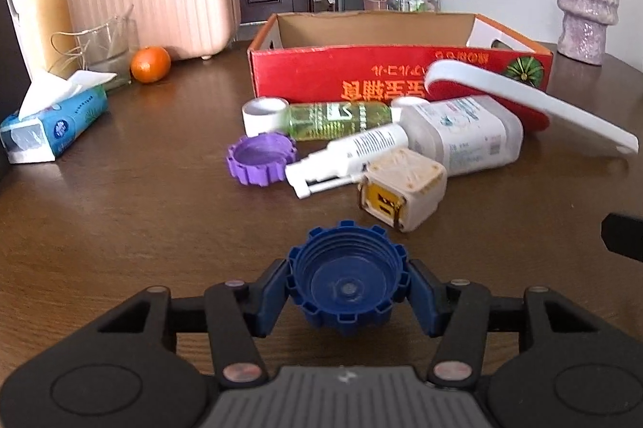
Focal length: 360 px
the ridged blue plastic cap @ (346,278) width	4.8 centimetres
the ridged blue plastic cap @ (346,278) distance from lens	15.3 centimetres
